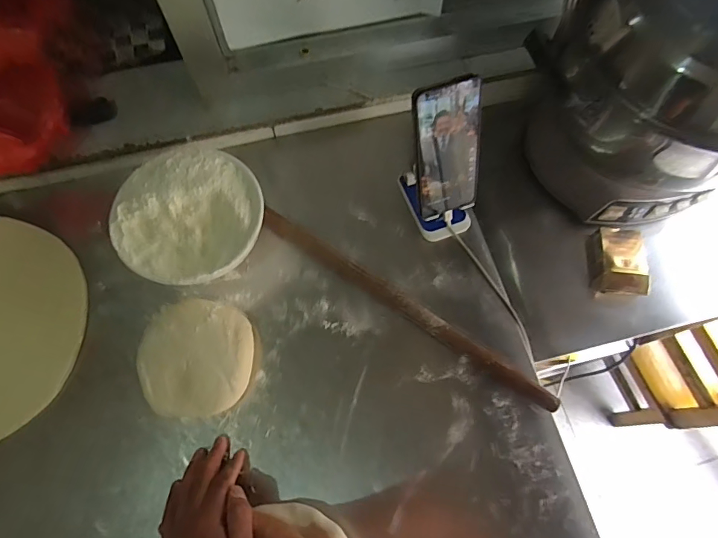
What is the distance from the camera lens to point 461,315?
56.4 cm

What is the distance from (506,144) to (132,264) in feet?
1.86

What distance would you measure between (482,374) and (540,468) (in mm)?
118

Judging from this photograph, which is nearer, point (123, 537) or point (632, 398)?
point (123, 537)

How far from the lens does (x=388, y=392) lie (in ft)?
1.74

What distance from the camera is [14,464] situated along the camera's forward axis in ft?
1.69

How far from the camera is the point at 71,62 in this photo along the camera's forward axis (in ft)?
2.18

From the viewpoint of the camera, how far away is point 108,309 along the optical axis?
1.883 ft

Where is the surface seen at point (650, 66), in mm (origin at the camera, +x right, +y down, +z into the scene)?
(316, -220, 485)

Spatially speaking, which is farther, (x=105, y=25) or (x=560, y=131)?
(x=105, y=25)

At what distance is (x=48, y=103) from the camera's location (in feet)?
1.80

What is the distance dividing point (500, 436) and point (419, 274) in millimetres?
214

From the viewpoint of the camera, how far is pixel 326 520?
1.532 ft

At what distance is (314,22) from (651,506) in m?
1.82

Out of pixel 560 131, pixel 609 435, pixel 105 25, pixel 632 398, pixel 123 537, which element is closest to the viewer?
pixel 123 537

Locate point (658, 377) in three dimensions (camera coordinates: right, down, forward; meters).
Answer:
(0.703, 0.254, 1.049)

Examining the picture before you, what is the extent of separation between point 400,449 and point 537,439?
6.23 inches

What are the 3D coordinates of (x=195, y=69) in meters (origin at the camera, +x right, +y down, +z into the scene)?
(-0.216, -0.263, 0.589)

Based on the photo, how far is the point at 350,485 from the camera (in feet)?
1.65

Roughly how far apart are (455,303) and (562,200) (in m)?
0.24

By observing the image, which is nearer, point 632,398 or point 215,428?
point 215,428

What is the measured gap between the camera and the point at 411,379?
21.06 inches

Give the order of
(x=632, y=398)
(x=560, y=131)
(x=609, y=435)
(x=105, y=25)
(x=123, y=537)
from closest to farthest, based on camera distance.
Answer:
(x=123, y=537) < (x=560, y=131) < (x=105, y=25) < (x=632, y=398) < (x=609, y=435)
